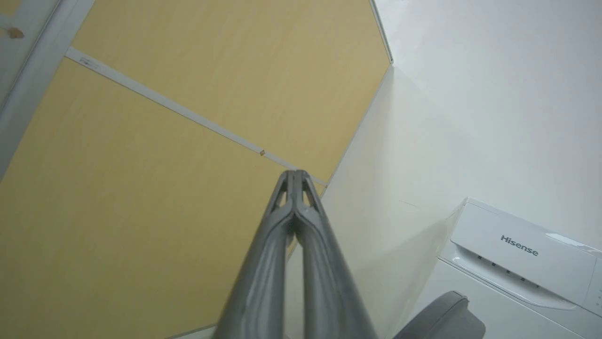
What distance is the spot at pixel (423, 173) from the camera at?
1024 mm
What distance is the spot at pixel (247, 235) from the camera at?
841 mm
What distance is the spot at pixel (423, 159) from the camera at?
1041 mm
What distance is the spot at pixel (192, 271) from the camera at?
723 mm
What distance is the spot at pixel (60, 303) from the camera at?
481 mm
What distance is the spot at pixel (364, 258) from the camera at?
1028 mm
